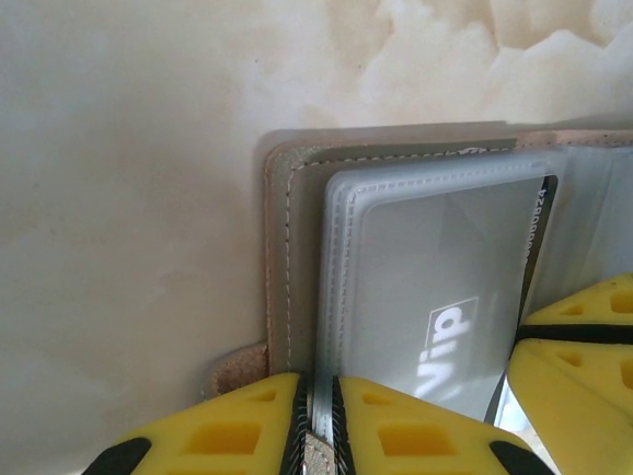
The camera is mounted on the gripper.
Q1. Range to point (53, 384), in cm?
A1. 7.5 centimeters.

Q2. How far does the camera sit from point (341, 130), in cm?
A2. 8.0 centimeters.

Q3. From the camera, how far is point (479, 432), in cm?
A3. 6.6 centimeters.

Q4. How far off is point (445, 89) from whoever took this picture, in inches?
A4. 3.4 inches.

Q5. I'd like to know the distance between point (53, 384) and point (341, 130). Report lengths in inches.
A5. 2.7 inches.

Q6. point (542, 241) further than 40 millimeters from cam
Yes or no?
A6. Yes.

